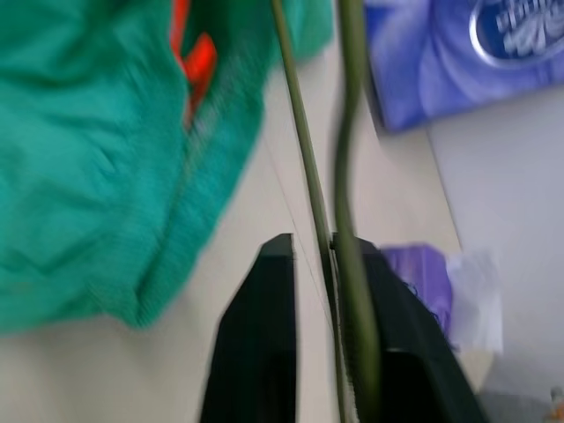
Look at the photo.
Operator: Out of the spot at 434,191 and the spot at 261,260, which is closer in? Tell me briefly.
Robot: The spot at 261,260 is closer to the camera.
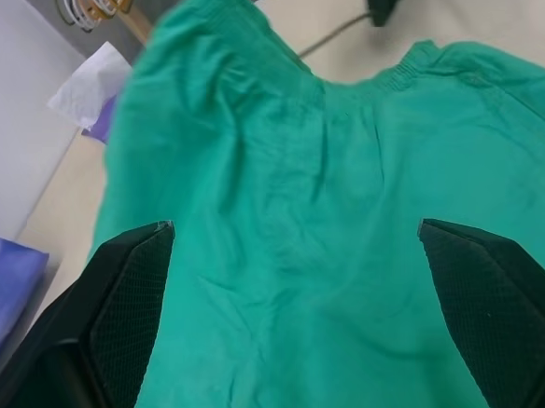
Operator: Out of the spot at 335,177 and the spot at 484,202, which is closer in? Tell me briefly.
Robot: The spot at 484,202 is closer to the camera.
